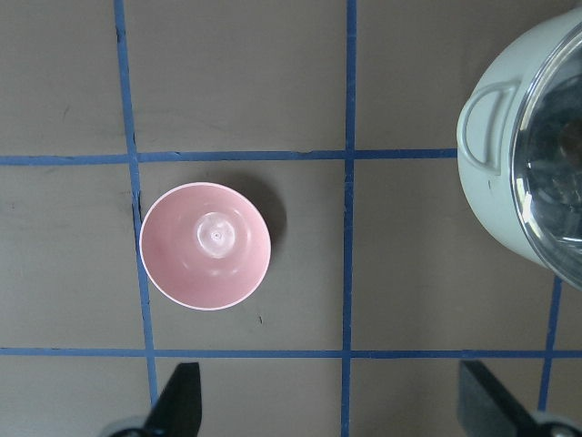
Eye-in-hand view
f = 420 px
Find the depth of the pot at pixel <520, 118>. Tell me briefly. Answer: 32.6 cm, roughly.
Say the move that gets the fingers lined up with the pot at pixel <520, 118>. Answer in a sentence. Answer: Translate 16.4 cm right and 11.8 cm up.
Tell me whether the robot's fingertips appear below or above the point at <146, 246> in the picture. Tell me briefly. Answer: The robot's fingertips appear below the point at <146, 246> in the picture.
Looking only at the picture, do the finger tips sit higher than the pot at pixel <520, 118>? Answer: No.
